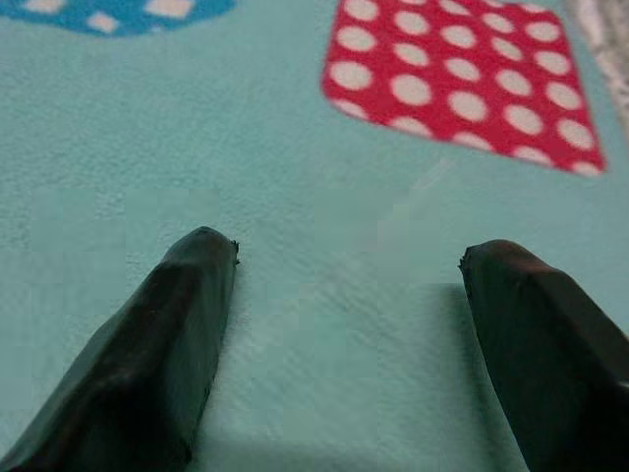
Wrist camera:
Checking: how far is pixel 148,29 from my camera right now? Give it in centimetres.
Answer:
Around 14.7 centimetres.
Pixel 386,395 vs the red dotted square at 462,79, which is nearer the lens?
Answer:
Pixel 386,395.
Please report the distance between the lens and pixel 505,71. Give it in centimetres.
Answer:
Around 19.1 centimetres.
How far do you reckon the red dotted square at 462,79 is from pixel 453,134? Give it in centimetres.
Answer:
Around 4.1 centimetres.
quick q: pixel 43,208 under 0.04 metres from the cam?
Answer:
No.
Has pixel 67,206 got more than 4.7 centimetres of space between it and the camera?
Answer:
Yes.
